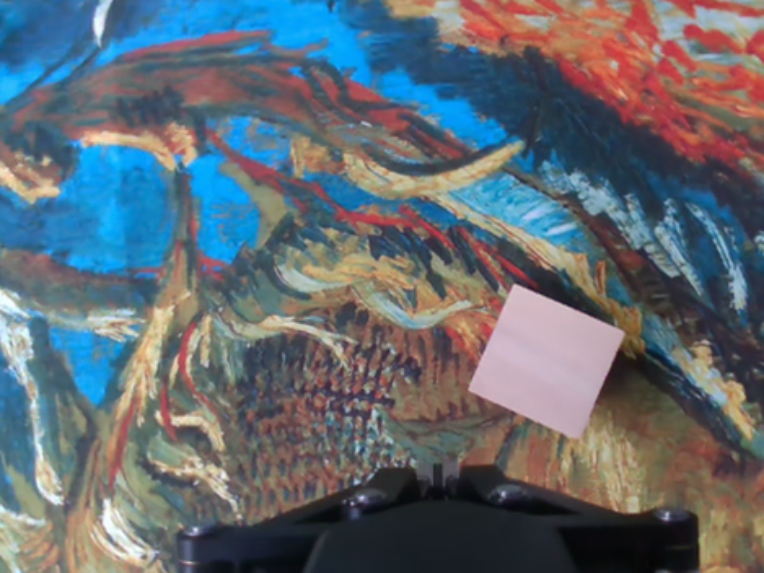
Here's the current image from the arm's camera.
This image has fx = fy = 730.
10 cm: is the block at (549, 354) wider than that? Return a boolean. false
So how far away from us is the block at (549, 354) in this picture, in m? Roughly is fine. 0.36 m
